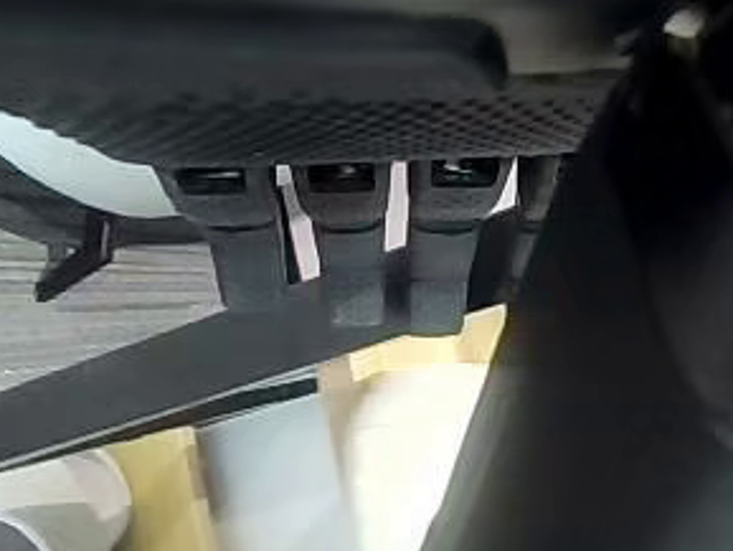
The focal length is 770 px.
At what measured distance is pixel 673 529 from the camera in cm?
6.1

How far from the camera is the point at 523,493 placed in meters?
0.07

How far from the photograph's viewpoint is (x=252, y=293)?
0.16m

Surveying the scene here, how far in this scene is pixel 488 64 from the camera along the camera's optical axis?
2.61 inches

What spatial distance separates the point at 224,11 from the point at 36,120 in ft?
0.10

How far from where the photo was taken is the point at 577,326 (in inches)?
2.64

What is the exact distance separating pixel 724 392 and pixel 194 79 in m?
0.05

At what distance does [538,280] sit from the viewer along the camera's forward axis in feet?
0.24

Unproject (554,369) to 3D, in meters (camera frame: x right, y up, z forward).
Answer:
(0.017, -0.009, 0.070)

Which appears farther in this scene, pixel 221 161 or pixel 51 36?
pixel 221 161

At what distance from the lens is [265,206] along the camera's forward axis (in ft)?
0.43

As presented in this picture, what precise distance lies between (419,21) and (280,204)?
3.28 inches

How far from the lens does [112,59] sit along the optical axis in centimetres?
7.0

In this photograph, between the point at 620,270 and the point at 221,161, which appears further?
the point at 221,161

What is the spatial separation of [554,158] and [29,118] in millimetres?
71

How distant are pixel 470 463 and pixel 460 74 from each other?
0.04 metres

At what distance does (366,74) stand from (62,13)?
0.085 feet

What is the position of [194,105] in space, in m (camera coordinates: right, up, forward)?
(-0.018, 0.018, 0.081)

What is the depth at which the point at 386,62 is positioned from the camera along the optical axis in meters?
0.07

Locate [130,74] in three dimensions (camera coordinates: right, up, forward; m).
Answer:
(-0.022, 0.019, 0.072)
